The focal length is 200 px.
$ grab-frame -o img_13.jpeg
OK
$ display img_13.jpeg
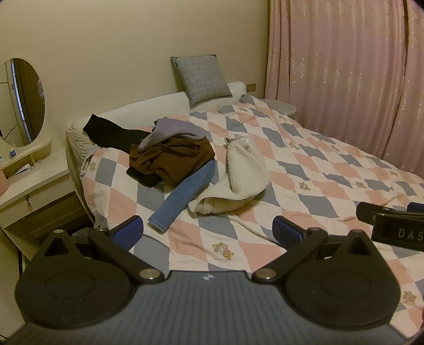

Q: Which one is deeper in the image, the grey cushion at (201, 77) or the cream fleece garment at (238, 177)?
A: the grey cushion
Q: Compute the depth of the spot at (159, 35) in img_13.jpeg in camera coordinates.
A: 1146 mm
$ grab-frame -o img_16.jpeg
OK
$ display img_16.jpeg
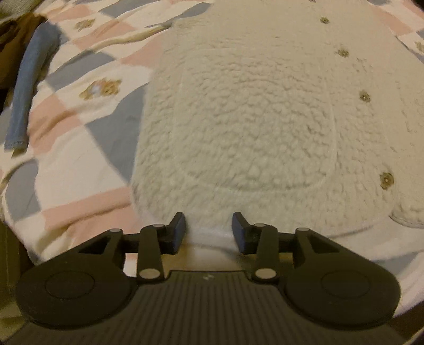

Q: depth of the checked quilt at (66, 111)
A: 245 mm
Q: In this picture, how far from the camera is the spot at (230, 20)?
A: 224 mm
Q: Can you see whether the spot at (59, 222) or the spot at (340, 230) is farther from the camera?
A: the spot at (59, 222)
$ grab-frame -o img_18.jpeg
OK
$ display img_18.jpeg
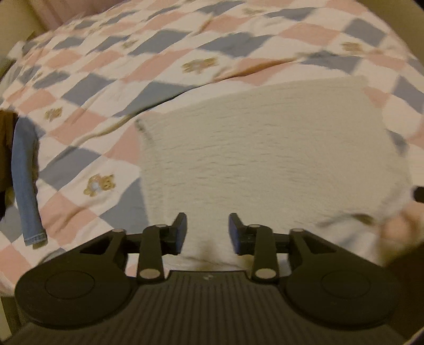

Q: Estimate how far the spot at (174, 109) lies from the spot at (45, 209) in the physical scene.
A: 381 mm
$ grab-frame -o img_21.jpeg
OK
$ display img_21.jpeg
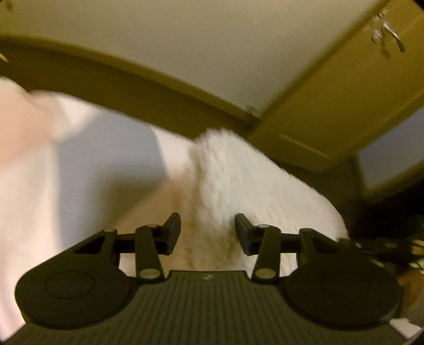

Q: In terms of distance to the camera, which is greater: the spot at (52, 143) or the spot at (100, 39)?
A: the spot at (100, 39)
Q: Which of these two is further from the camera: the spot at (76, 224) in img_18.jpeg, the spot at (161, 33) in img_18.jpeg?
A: the spot at (161, 33) in img_18.jpeg
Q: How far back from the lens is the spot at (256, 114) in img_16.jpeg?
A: 163 mm
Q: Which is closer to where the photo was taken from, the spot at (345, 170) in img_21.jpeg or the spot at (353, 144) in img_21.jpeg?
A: the spot at (353, 144) in img_21.jpeg
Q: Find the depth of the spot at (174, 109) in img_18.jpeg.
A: 367 mm
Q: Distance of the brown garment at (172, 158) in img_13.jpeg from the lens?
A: 741 mm
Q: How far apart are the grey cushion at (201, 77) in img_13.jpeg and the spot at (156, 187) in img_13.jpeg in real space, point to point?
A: 971 mm
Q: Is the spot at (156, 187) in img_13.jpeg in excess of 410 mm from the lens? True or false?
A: true
